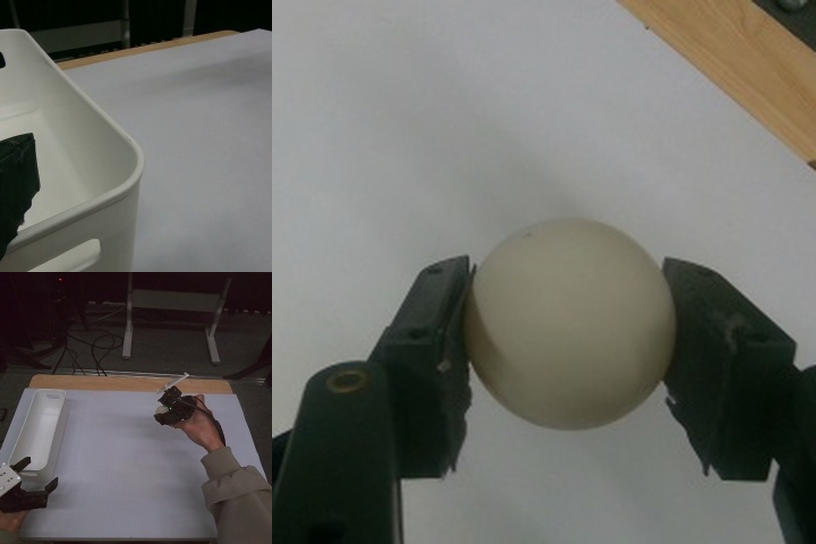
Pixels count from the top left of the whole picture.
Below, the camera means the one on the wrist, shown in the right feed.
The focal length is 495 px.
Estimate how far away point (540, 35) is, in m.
0.290
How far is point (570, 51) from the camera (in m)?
0.290
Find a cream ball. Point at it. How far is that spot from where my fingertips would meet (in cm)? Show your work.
Where the fingertips would meet: at (554, 300), depth ≈ 11.2 cm
Cream ball: at (570, 324), depth ≈ 8.4 cm
Ahead = object depth - fingertip depth = 8.4 - 11.2 = -2.8 cm
Right of the fingertips ≈ 0.0 cm
Down from the fingertips ≈ 0.3 cm
Straight-line distance = sqrt(ahead^2 + right^2 + down^2) = sqrt((-2.8)^2 + 0.0^2 + 0.3^2) = 2.8 cm
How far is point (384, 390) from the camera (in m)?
0.068
